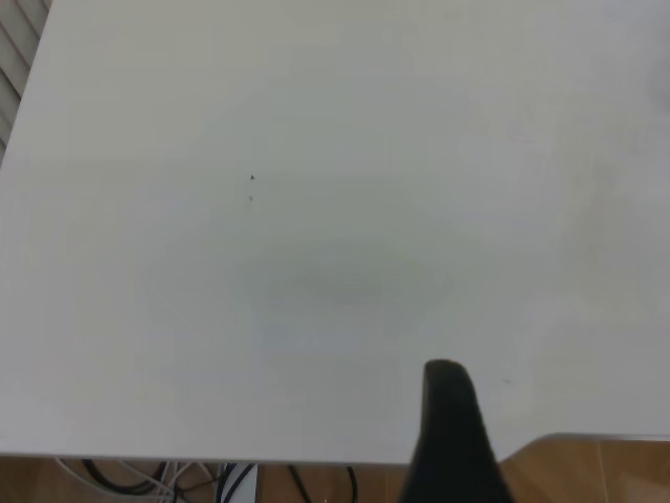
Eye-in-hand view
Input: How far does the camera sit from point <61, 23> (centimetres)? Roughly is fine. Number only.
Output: 65
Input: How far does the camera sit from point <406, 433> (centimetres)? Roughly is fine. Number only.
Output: 10
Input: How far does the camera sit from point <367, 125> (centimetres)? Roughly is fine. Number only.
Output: 59
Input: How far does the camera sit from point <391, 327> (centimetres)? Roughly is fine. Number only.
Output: 51
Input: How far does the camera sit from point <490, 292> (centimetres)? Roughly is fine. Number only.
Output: 52
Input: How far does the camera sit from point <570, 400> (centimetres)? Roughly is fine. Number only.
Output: 48
